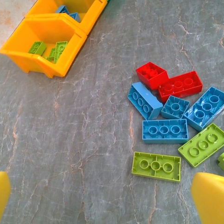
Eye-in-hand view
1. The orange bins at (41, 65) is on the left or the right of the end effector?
left
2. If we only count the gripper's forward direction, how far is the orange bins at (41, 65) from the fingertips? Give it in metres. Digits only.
0.335
